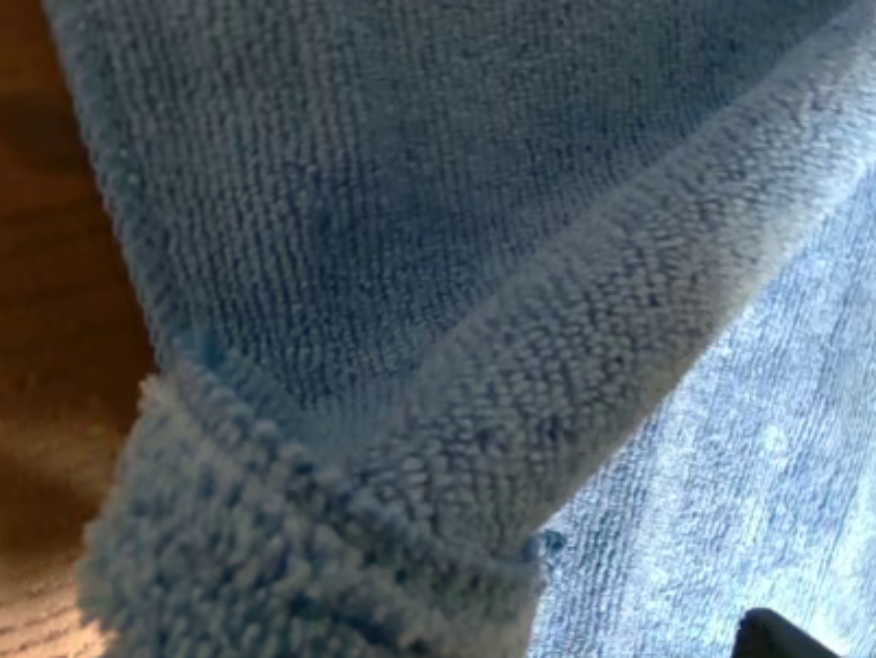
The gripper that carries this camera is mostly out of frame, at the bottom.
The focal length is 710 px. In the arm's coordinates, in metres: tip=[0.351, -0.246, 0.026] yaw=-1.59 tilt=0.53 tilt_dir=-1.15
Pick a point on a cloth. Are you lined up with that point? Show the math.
Cloth: pixel (462, 200)
Spot straight below the gripper: (407, 552)
Error right in the image ~ 0.011 m
Error up in the image ~ 0.058 m
Image right, in the arm's axes = (cos(yaw), sin(yaw)) = (cos(-1.59), sin(-1.59)) = (-0.019, -1.000)
Image up, in the arm's axes = (-sin(yaw), cos(yaw)) = (1.000, -0.019)
Move = error right * image right + error up * image up = 0.011 * (-0.019, -1.000) + 0.058 * (1.000, -0.019) = (0.058, -0.012) m
Goal = tip + move = (0.351, -0.246) + (0.058, -0.012) = (0.409, -0.258) m
Distance to move = sqrt(0.058**2 + (-0.012)**2) = 0.059 m
Lined up (within 0.02 m)? 0.059 >= 0.02, so no
